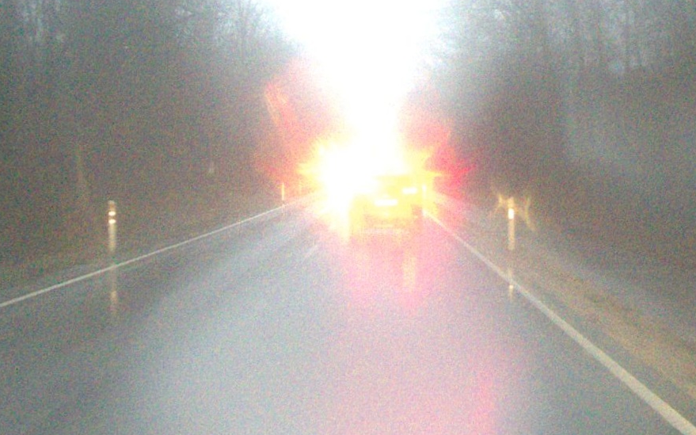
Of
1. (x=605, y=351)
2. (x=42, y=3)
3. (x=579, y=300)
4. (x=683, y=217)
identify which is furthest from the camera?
(x=683, y=217)

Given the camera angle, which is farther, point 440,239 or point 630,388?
point 440,239

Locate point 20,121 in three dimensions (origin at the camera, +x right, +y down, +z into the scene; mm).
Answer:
(-11043, -3094, 43799)

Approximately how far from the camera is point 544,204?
88.1ft

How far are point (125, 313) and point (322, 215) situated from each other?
5.06 meters

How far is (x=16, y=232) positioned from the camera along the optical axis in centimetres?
3813

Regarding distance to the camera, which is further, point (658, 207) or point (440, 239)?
point (658, 207)

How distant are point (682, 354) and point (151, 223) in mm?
17177

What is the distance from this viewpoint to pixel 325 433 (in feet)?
25.1

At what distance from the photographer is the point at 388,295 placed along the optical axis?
29346mm

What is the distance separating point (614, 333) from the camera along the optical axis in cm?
1288

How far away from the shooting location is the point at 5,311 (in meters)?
16.2

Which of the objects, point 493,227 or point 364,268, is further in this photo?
point 364,268

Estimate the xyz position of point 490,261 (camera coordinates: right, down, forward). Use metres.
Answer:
(2.63, 0.77, 23.60)

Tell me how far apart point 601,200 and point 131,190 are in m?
26.4

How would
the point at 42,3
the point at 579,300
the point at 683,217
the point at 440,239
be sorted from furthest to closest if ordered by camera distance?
the point at 683,217, the point at 42,3, the point at 440,239, the point at 579,300

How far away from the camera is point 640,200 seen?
4543 cm

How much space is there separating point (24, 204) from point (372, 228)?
18.4 metres

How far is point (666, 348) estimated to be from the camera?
11661 millimetres

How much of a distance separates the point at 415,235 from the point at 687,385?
19.9 m

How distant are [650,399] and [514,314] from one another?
59.5 feet

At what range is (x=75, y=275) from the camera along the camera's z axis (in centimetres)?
2019

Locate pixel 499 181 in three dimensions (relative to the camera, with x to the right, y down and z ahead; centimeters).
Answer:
(321, -73, 2696)
